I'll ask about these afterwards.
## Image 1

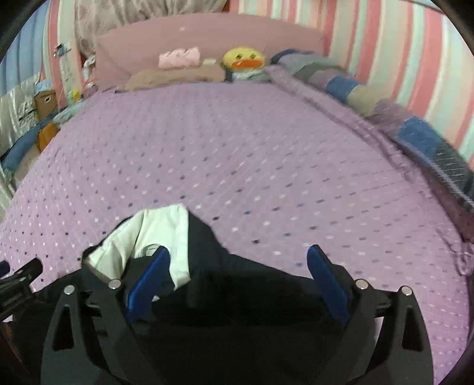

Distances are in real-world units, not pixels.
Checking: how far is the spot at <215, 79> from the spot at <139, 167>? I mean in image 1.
0.908 m
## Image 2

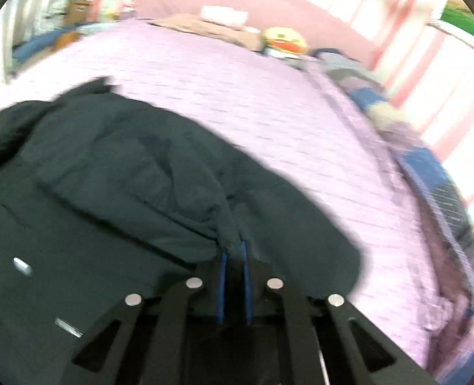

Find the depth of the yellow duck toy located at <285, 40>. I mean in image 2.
1.049 m
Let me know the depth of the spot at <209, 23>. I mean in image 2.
0.963 m
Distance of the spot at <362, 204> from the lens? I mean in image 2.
0.399 m
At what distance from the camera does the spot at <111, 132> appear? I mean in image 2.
0.188 m
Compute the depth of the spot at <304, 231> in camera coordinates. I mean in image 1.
0.296 m
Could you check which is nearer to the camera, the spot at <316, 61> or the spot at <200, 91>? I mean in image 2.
The spot at <200, 91>
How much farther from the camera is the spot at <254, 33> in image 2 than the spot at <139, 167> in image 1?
0.707 m
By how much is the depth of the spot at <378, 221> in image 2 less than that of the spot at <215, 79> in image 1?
0.595 m
